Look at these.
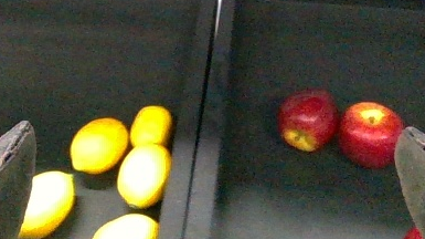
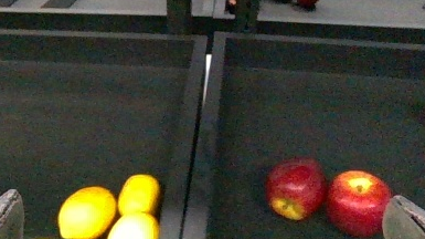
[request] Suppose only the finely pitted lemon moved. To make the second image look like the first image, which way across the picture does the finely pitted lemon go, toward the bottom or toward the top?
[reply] toward the top
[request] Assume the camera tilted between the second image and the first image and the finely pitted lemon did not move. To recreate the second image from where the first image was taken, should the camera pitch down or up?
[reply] up
